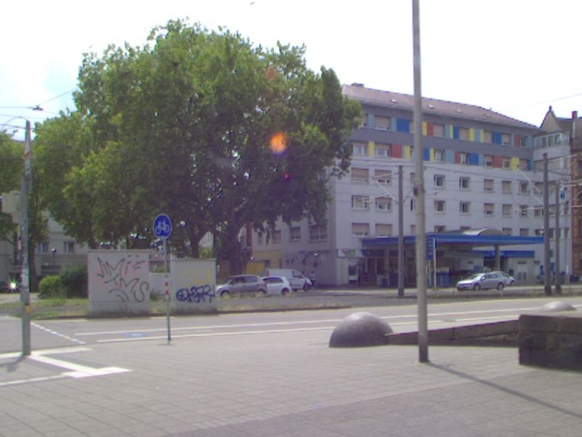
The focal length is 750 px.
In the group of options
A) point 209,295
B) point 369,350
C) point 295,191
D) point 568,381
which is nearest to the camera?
point 568,381

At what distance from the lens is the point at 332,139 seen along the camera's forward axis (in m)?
59.3

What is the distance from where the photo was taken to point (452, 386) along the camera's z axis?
27.2ft

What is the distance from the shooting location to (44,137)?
3000 inches

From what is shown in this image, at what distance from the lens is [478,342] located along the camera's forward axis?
12.4m

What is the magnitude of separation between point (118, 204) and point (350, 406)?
51942 mm

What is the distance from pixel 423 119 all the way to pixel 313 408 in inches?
188

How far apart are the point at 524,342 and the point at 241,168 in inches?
2234

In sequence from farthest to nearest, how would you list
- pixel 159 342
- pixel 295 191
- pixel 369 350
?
1. pixel 295 191
2. pixel 159 342
3. pixel 369 350

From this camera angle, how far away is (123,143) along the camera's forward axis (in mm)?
62302

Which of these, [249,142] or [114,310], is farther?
[249,142]

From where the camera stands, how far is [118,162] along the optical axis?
187ft

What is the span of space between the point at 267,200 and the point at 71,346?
130 ft

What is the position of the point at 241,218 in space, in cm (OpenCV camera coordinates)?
(-432, 4, 6447)

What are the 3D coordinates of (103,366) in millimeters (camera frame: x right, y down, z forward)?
(-3113, 2352, 12250)

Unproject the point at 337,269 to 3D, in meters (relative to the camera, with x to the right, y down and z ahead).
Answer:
(4.86, 5.16, 77.81)

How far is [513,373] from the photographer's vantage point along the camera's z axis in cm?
910

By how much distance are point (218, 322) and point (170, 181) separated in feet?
109

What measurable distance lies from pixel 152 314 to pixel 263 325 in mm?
4788

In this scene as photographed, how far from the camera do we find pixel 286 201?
56.3 meters

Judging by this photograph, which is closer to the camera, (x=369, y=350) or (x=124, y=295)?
(x=369, y=350)

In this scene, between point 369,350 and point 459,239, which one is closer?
point 369,350

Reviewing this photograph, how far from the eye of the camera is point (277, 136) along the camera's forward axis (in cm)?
5418
